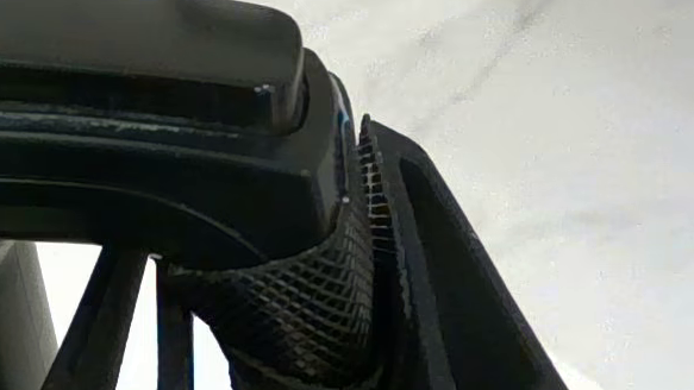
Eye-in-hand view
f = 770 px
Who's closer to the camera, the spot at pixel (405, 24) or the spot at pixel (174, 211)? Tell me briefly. The spot at pixel (174, 211) is the nearer one.
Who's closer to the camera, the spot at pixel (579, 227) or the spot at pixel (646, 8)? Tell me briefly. The spot at pixel (646, 8) is the nearer one.
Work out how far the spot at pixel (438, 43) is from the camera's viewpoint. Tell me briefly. About 13.1 inches.
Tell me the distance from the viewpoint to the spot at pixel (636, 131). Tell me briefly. 11.8 inches from the camera.
